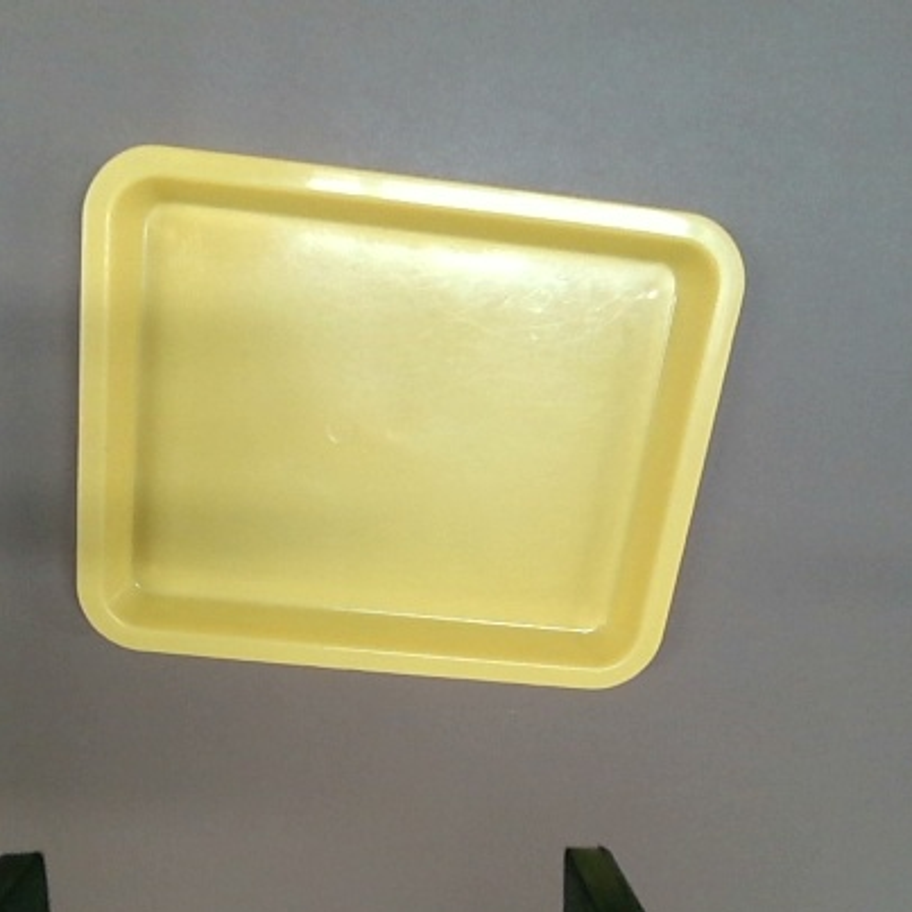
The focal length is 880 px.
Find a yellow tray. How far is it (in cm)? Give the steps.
Location: (397, 413)
Endpoints: (82, 391), (701, 453)
Span in the image = √((701 - 82)² + (453 - 391)²) = 622 px
Physical span ≈ 32.8 cm
Distance from the camera = focal length · physical span / span in the image = 880 · 32.8 / 622 = 46.4 cm
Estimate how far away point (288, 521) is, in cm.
50.3
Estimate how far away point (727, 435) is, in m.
0.49
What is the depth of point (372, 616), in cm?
52.0
